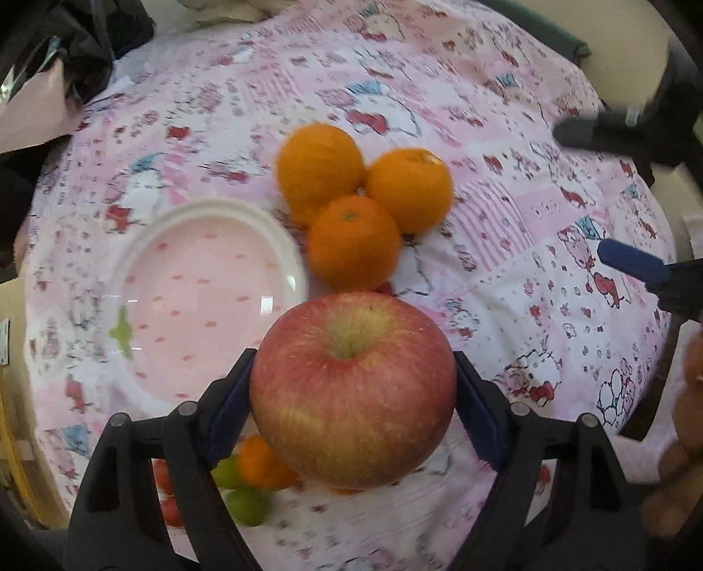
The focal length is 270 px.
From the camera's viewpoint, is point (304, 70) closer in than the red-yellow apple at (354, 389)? no
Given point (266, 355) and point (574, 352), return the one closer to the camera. point (266, 355)
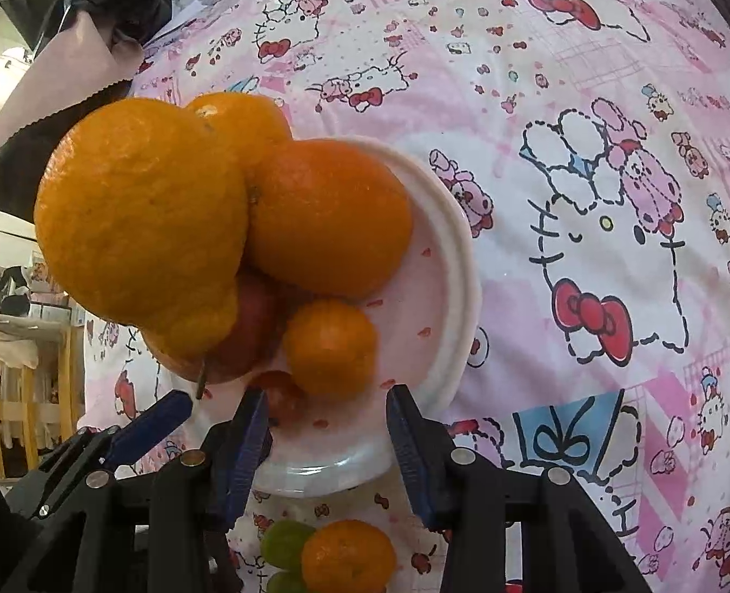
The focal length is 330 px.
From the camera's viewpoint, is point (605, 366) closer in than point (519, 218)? yes
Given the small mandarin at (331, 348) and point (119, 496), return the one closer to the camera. point (119, 496)
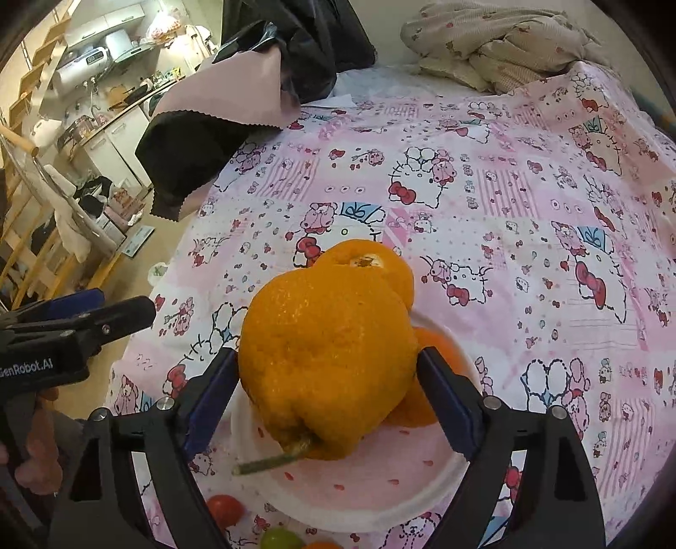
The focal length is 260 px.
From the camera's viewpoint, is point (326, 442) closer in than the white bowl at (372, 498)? yes
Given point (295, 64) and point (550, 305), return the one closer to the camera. point (550, 305)
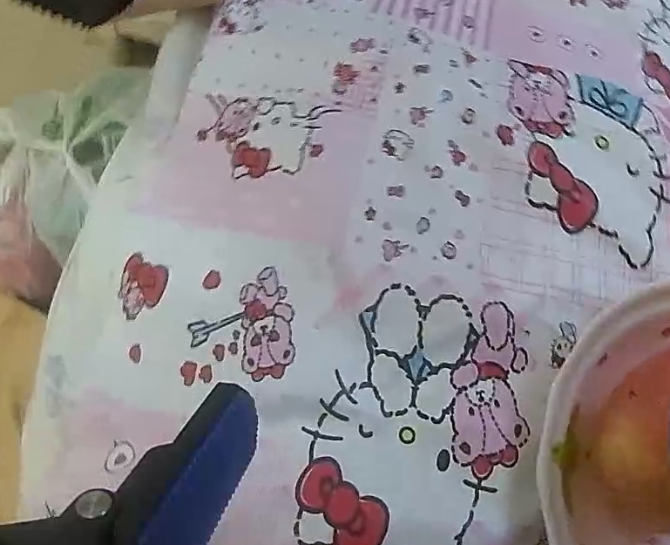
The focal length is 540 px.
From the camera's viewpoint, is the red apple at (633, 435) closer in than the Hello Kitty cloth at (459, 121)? yes
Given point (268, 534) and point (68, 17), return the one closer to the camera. point (268, 534)
